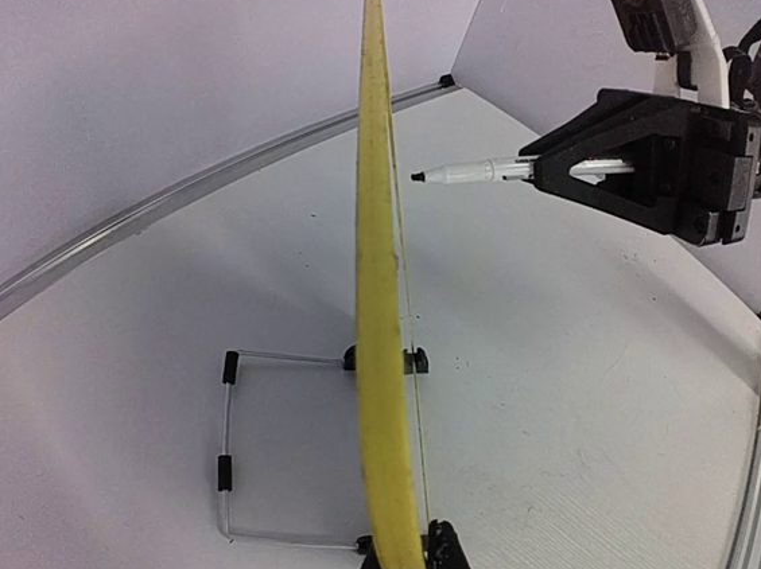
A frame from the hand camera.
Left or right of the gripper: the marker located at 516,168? Right
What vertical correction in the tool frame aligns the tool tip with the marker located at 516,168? Up: 5.9 centimeters
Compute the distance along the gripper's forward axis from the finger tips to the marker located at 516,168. Around 13.2 centimeters
